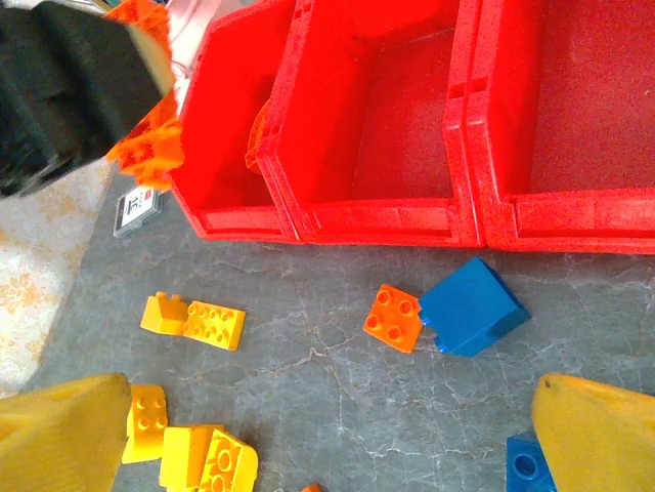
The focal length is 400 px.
Suppose the image is mirrored across its vertical midline. Is the blue brick at column 472, row 306 then right or left of centre?
Left.

If something struck the blue brick at column 472, row 306 on its right as seen in the photo, would the blue brick at column 472, row 306 move toward the middle or the edge of the frame?
The middle.

